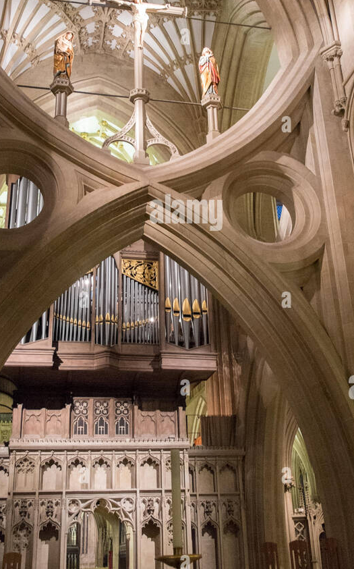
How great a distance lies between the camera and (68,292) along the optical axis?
45.6 feet

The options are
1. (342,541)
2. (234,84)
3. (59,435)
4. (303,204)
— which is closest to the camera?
(342,541)

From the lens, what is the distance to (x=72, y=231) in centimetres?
971

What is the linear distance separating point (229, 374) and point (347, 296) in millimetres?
5966

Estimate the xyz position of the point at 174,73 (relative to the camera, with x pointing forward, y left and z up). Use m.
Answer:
(17.55, 0.07, 5.65)

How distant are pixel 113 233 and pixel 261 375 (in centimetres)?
498

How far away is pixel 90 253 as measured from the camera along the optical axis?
9.90 metres

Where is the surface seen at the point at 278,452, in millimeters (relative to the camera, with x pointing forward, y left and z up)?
(12998, -1942, -3208)

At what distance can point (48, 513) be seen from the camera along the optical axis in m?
12.0

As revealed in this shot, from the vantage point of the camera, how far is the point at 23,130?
1019 centimetres

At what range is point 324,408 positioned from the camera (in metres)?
9.02

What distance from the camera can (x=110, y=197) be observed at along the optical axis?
10.0 meters

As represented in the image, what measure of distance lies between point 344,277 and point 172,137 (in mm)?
8865

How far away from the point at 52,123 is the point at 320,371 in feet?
18.2

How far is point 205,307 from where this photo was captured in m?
14.4

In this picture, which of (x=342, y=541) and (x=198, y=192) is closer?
(x=342, y=541)

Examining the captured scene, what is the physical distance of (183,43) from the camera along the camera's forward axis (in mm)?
17072

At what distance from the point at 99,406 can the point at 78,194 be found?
5.04 m

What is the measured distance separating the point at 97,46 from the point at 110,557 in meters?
12.3

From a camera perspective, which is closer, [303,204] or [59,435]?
[303,204]

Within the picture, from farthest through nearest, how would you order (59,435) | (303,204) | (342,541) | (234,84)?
(234,84) > (59,435) > (303,204) > (342,541)

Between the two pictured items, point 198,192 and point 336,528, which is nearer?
point 336,528

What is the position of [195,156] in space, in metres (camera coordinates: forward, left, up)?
(10.73, -0.30, 2.07)
